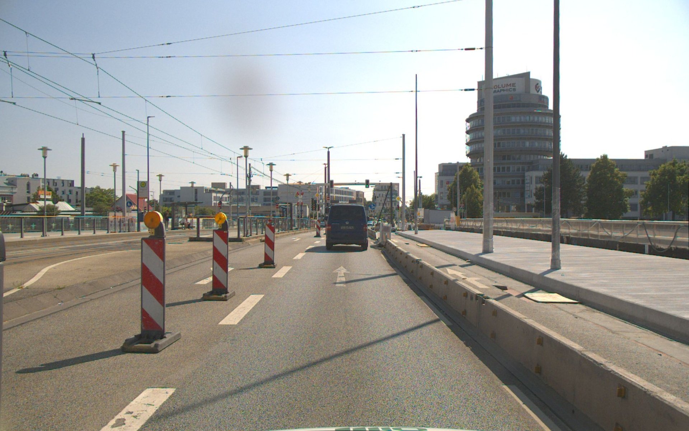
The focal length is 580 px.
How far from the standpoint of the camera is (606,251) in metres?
20.1

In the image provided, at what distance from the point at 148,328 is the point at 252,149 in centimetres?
2442

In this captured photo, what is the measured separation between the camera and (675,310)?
27.4 feet

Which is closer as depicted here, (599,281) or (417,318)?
(417,318)

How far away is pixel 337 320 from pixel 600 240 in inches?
757

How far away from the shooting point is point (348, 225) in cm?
2470

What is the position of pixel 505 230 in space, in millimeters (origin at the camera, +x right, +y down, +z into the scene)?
(10526, 1176, 39285)

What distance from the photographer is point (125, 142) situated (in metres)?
58.9

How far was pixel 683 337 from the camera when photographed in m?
8.01

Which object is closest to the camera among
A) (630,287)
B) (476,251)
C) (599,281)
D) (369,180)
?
(630,287)

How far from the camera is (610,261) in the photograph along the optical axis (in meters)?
16.4

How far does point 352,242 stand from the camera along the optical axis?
24.6m

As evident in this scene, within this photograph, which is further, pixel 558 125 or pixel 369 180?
pixel 369 180

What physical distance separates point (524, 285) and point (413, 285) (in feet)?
10.2

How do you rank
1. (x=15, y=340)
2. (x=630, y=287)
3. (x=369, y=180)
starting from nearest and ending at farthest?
1. (x=15, y=340)
2. (x=630, y=287)
3. (x=369, y=180)

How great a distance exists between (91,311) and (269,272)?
6.71 meters

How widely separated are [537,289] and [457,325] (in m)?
5.75

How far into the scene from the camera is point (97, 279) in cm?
1159

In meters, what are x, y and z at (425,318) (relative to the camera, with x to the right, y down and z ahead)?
(1.14, 1.53, 8.77)

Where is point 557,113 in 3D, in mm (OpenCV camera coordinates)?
(5355, -2425, 14939)

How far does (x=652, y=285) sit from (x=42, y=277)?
1219cm

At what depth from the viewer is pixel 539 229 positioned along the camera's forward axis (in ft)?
105

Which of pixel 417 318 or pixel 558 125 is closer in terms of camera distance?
pixel 417 318
